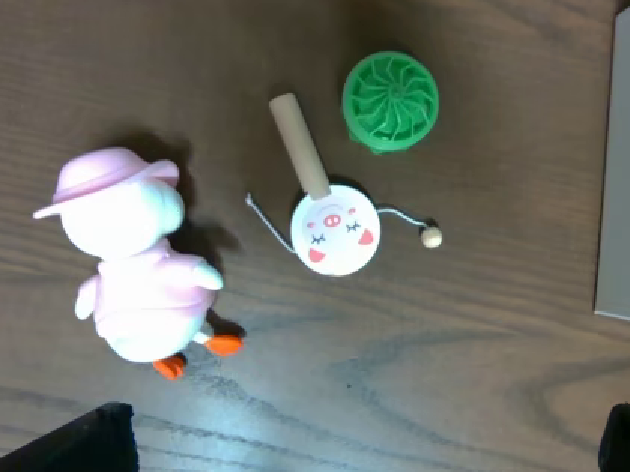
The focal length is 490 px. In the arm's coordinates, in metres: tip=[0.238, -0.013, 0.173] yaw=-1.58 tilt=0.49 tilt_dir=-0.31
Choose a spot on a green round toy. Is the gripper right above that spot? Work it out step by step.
Green round toy: at (390, 98)
Spot straight below the gripper: (307, 318)
Offset right in the image ≈ 0.040 m
Offset up in the image ≈ 0.117 m
Image right, in the arm's axes = (cos(yaw), sin(yaw)) = (cos(-1.58), sin(-1.58)) = (-0.009, -1.000)
Image up, in the arm's axes = (-sin(yaw), cos(yaw)) = (1.000, -0.009)
Move = offset right × image right + offset up × image up = 0.040 × (-0.009, -1.000) + 0.117 × (1.000, -0.009) = (0.117, -0.041) m
Target = tip + move = (0.238, -0.013) + (0.117, -0.041) = (0.355, -0.054) m
Length of the move = √(0.117² + (-0.041)²) = 0.124 m
Lined up (within 0.02 m)? 0.124 ≥ 0.02, so no
